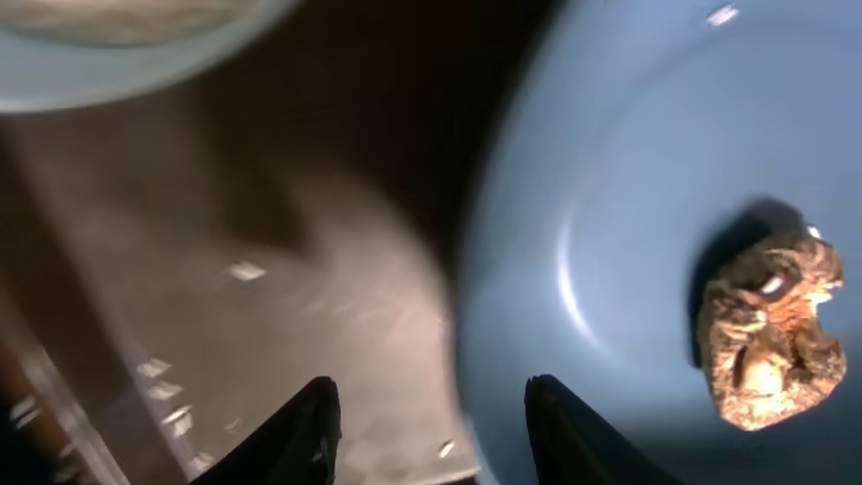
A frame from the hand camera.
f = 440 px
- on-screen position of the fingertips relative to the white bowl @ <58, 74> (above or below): below
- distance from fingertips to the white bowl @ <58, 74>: 11 cm
